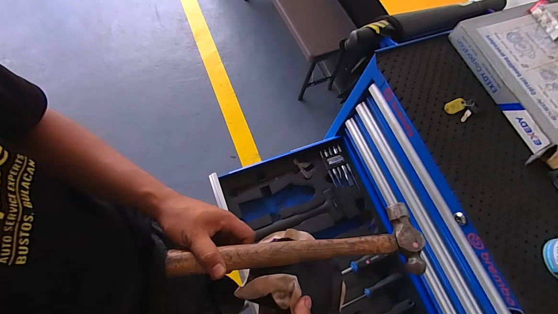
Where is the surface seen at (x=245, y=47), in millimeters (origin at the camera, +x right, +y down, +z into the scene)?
(-211, -681, 1679)

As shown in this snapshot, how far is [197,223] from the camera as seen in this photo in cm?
34.8

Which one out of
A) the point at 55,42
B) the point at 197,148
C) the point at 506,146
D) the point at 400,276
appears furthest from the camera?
the point at 55,42

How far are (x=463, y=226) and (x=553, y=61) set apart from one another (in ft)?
1.200

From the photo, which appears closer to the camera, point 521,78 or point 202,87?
point 521,78

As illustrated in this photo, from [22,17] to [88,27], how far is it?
1.284 feet

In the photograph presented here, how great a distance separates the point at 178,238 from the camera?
1.124 ft

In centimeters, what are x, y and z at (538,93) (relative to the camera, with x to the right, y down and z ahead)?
(46.2, -11.4, 48.1)

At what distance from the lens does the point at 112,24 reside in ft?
5.336

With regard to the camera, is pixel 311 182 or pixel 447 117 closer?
pixel 447 117

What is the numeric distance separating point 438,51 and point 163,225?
1.938 ft

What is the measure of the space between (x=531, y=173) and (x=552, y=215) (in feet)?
0.230

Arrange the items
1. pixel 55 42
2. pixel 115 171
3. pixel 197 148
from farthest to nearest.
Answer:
pixel 55 42
pixel 197 148
pixel 115 171

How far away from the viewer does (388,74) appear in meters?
0.511

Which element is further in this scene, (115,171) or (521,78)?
(521,78)

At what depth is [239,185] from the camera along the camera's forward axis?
2.447ft

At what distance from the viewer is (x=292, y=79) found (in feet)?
5.470

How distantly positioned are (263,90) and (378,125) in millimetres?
1090

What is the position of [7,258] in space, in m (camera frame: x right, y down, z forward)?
(-0.208, 0.077, 0.208)

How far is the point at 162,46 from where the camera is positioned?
163.5cm

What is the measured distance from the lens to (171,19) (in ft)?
5.612

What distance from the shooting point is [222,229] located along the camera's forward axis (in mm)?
364
